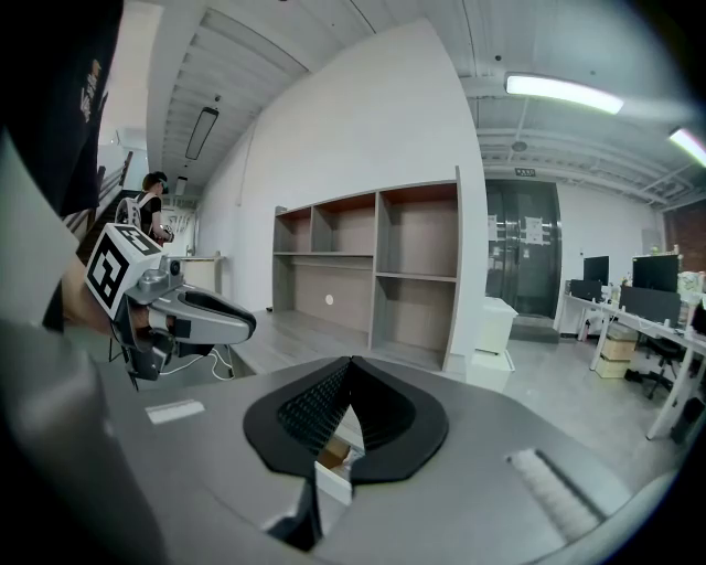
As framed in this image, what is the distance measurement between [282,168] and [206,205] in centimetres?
290.6

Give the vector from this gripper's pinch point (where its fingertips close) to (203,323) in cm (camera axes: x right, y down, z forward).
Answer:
(-13.3, -0.9, 1.5)

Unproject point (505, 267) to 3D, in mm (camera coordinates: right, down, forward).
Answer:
(2859, -179, 2472)

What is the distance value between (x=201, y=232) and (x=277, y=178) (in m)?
3.24

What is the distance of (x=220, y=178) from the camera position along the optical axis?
6.822ft

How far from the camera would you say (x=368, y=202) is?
2.051 feet

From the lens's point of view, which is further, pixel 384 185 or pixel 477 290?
pixel 384 185

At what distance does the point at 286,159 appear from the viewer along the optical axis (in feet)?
3.37

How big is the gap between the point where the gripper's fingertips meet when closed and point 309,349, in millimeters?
510

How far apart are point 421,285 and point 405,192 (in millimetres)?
332

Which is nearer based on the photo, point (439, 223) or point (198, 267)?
point (439, 223)

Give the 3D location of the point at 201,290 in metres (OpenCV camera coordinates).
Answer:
(-0.199, 0.018, 0.174)

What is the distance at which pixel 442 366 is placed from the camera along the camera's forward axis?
435mm

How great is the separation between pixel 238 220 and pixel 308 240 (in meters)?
1.19

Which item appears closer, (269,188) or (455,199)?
(455,199)

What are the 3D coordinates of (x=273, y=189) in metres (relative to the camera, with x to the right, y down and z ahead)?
(-0.613, -0.675, 1.122)

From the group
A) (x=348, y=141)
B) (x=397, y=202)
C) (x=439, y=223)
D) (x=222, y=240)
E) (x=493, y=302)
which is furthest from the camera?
(x=222, y=240)

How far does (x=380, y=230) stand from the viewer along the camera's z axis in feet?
1.80

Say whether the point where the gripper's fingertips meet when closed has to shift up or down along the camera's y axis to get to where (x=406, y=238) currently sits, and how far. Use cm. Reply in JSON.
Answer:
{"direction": "up", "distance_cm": 19.9}

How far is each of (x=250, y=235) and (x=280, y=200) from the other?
1.693ft

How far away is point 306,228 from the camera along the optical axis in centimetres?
90.9

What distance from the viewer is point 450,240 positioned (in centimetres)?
52.1

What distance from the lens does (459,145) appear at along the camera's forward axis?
46.7 cm

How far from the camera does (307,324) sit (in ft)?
2.54

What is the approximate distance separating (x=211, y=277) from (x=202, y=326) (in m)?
1.81

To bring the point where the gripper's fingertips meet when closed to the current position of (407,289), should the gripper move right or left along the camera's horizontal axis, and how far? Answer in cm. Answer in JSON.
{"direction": "right", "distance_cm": 21.6}

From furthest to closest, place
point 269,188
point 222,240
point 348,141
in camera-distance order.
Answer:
1. point 222,240
2. point 269,188
3. point 348,141
